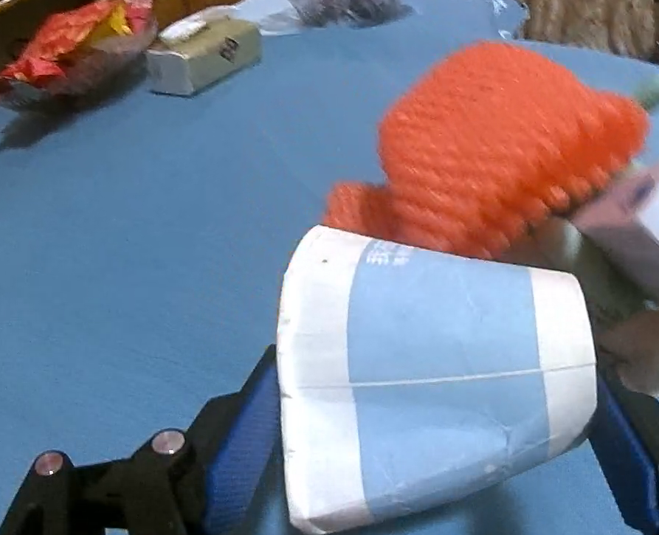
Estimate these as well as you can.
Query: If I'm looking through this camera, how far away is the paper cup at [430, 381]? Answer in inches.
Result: 3.8
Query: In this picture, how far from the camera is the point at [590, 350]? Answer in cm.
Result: 8.9
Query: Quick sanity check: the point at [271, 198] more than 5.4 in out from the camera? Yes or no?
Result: Yes.
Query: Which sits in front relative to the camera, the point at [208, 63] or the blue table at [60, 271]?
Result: blue table at [60, 271]
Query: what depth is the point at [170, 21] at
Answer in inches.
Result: 44.7
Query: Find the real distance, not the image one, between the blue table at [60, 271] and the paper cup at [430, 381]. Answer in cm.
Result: 27.9
